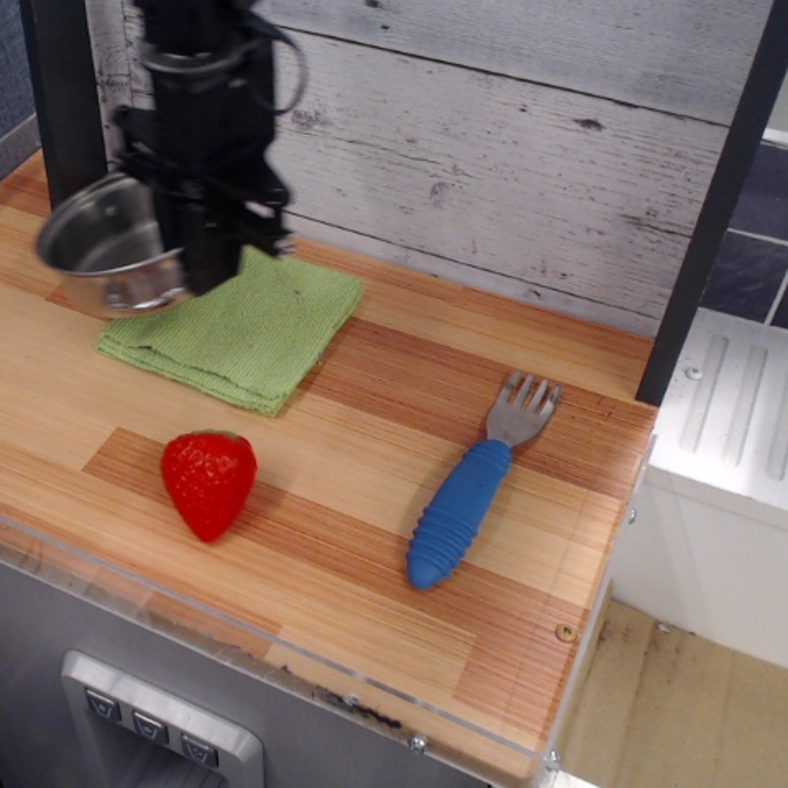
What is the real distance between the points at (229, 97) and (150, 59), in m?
0.04
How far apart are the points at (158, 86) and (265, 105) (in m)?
0.05
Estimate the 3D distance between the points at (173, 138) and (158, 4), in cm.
5.5
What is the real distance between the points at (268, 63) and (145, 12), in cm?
5.6
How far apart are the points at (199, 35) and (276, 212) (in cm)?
7.3
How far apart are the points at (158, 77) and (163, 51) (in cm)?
1.4
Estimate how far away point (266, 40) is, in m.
0.40
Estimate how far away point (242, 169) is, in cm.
40.6
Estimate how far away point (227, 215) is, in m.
0.42
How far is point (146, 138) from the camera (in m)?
0.42
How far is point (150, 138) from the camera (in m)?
0.42
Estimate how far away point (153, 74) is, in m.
0.39
